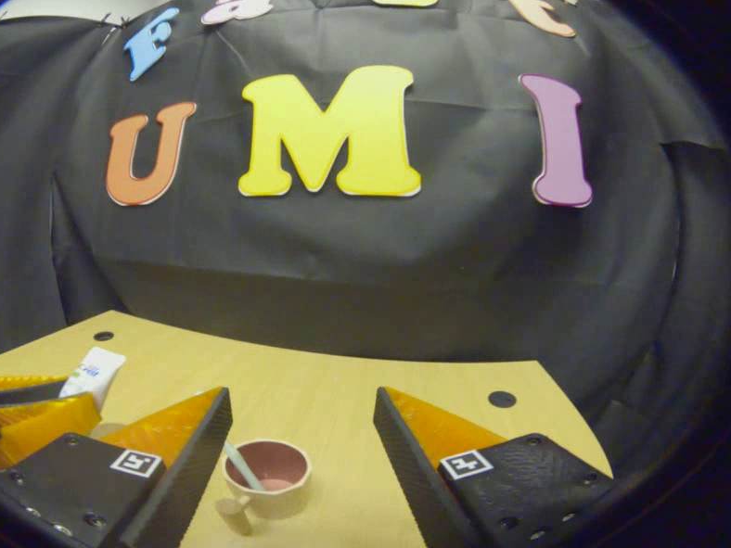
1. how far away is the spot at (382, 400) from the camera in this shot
About 13.2 cm.
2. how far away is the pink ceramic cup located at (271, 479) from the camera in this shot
About 22.2 cm.
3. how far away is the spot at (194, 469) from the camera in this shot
About 7.1 cm.
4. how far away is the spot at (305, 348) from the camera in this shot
About 58.2 cm.
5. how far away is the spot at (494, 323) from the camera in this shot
About 53.5 cm.
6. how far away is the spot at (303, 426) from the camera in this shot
About 34.8 cm.
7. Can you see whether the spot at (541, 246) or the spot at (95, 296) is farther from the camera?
The spot at (95, 296).
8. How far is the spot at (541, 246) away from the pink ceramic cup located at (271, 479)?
About 57.3 cm.
